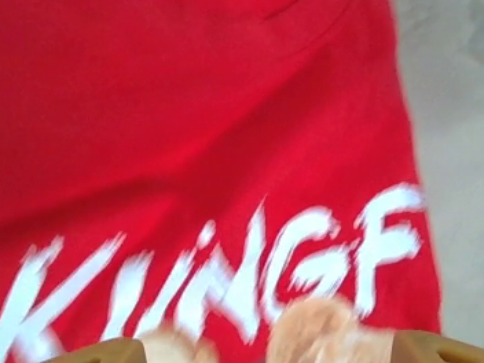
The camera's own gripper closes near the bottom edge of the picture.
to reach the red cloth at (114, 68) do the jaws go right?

no

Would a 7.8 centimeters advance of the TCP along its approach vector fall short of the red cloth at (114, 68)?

yes

